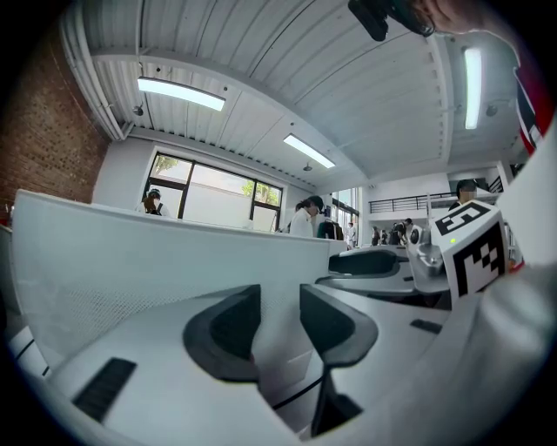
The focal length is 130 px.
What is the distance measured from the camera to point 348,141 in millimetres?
2033

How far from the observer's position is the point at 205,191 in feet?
9.032

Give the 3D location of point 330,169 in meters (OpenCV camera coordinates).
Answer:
(1.346, -1.390, 3.192)

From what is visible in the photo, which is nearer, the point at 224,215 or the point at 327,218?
the point at 224,215

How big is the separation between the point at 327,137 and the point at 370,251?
2328 mm

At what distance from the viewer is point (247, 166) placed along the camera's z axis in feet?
9.909

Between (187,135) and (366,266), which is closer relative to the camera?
(366,266)

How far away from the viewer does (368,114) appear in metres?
1.369

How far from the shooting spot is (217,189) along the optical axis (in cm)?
290.6

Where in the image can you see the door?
(130, 260)

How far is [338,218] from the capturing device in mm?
5383

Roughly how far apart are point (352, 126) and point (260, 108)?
145.9 centimetres

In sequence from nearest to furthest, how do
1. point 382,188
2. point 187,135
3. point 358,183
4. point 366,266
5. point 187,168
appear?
point 366,266 → point 187,135 → point 187,168 → point 358,183 → point 382,188

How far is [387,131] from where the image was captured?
1.540 meters

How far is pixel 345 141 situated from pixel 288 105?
1286 mm

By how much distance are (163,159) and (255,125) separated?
2.149 m

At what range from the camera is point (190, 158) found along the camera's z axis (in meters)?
2.443

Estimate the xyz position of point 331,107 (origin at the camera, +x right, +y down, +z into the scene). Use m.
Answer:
(0.729, -1.607, 1.423)
